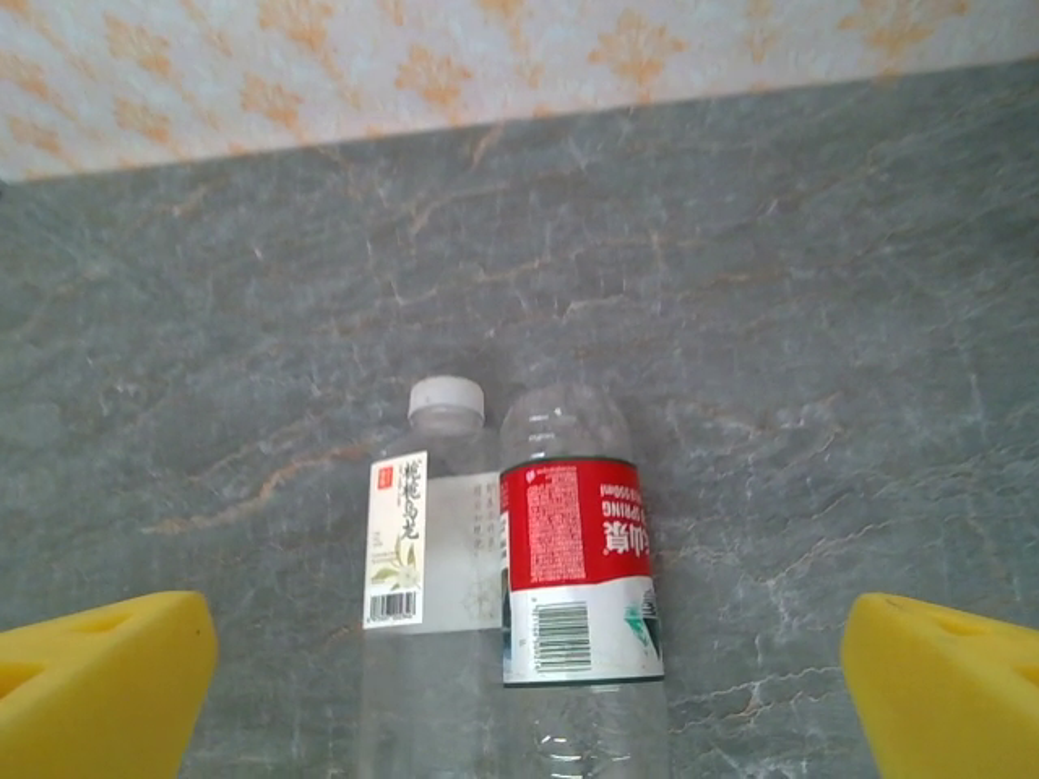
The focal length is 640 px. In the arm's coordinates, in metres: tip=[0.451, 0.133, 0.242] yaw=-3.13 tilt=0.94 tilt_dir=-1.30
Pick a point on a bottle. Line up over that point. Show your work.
Bottle: at (586, 705)
Going straight down, the gripper lands at: (690, 662)
Error right in the image ≈ -0.033 m
Error up in the image ≈ -0.016 m
Image right, in the arm's axes = (cos(yaw), sin(yaw)) = (cos(-3.13), sin(-3.13)) = (-1.000, -0.012)
Image up, in the arm's axes = (-sin(yaw), cos(yaw)) = (0.012, -1.000)
Move = error right × image right + error up × image up = -0.033 × (-1.000, -0.012) + (-0.016) × (0.012, -1.000) = (0.033, 0.016) m
New position = tip + move = (0.451, 0.133) + (0.033, 0.016) = (0.484, 0.149) m
Distance to move = √(0.033² + 0.016²) = 0.037 m
Lined up already (within 0.02 m)? 0.037 ≥ 0.02, so no
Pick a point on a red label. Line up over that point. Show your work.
Red label: at (575, 512)
Going straight down, the gripper lands at: (690, 662)
Error right in the image ≈ -0.035 m
Error up in the image ≈ 0.057 m
Image right, in the arm's axes = (cos(yaw), sin(yaw)) = (cos(-3.13), sin(-3.13)) = (-1.000, -0.012)
Image up, in the arm's axes = (-sin(yaw), cos(yaw)) = (0.012, -1.000)
Move = error right × image right + error up × image up = -0.035 × (-1.000, -0.012) + 0.057 × (0.012, -1.000) = (0.036, -0.057) m
New position = tip + move = (0.451, 0.133) + (0.036, -0.057) = (0.487, 0.076) m
Distance to move = √(0.036² + (-0.057)²) = 0.067 m
Lined up already (within 0.02 m)? 0.067 ≥ 0.02, so no
